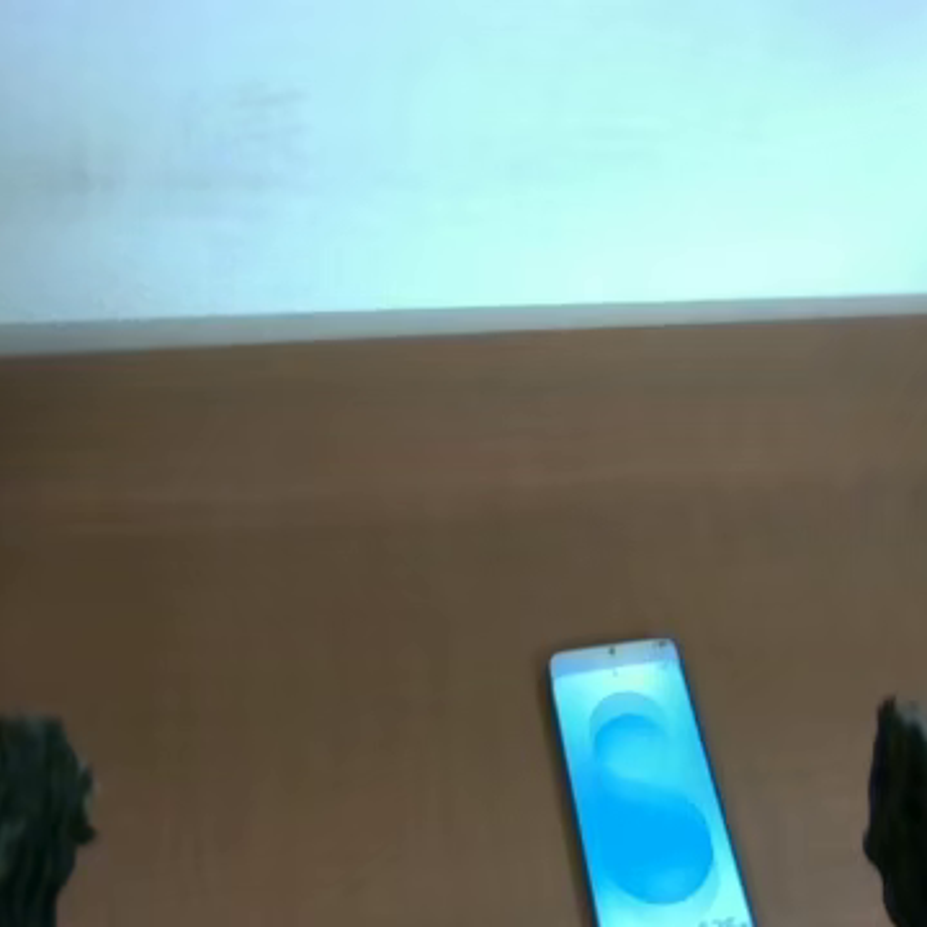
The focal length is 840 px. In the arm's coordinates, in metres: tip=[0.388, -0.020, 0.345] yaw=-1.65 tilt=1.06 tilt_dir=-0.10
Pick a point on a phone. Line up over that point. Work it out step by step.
Phone: pixel (665, 879)
Where the gripper would land: below the image
Offset right in the image ≈ 0.104 m
Offset up in the image ≈ 0.039 m
Image right, in the arm's axes = (cos(yaw), sin(yaw)) = (cos(-1.65), sin(-1.65)) = (-0.079, -0.997)
Image up, in the arm's axes = (-sin(yaw), cos(yaw)) = (0.997, -0.079)
Move = offset right * image right + offset up * image up = 0.104 * (-0.079, -0.997) + 0.039 * (0.997, -0.079) = (0.031, -0.107) m
Goal = tip + move = (0.388, -0.020) + (0.031, -0.107) = (0.419, -0.127) m
Length of the move = sqrt(0.031^2 + (-0.107)^2) = 0.111 m
Lined up before moving (within 0.02 m)? 0.111 >= 0.02, so no
